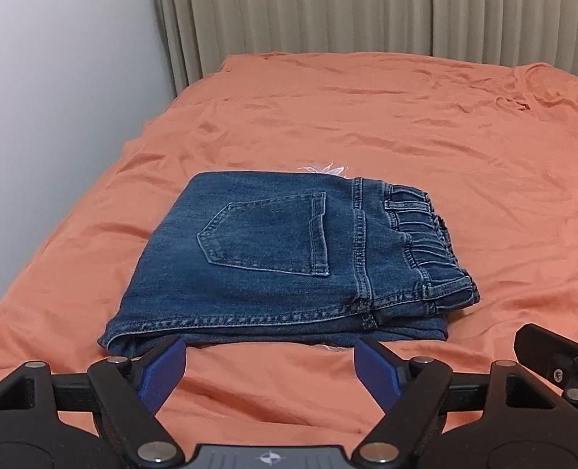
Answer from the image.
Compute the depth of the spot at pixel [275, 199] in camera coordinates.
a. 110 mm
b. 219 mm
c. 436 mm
c
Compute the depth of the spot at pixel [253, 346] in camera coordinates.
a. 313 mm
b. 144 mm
a
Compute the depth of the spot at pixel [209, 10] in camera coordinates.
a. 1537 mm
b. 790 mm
a
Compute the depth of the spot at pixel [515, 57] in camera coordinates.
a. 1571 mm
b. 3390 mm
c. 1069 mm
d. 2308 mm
a
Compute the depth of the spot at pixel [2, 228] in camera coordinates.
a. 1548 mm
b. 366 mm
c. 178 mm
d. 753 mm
d
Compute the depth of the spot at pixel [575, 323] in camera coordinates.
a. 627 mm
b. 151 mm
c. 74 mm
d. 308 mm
d
